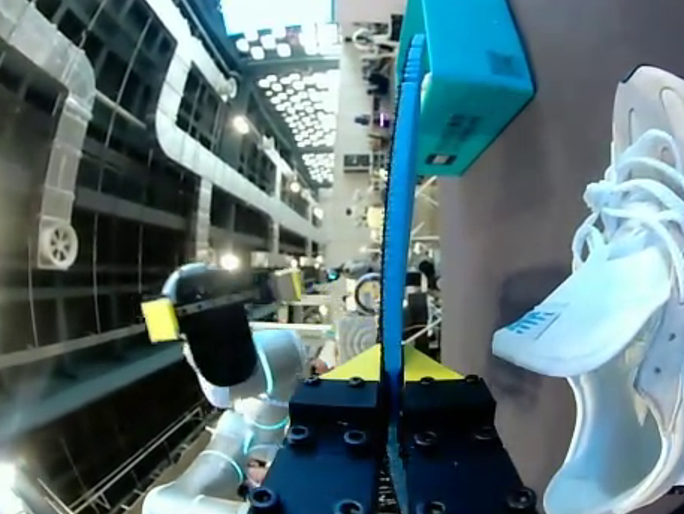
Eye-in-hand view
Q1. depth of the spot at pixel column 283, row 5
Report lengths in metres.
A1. Around 1.32 m.

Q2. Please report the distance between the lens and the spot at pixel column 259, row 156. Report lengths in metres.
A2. Around 8.15 m.

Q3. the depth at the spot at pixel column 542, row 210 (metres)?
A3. Around 0.32 m.

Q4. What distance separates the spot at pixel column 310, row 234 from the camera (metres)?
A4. Around 8.40 m.

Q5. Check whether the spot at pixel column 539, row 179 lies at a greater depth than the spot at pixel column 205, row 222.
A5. No.

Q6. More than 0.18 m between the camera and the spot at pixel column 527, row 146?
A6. Yes.

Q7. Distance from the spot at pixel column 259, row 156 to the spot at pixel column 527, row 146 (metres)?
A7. Around 8.60 m.

